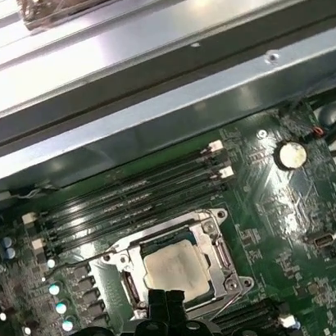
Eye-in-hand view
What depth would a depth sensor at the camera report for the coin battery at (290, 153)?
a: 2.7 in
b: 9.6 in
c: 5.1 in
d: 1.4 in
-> b
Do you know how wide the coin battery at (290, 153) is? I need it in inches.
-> 0.9 in
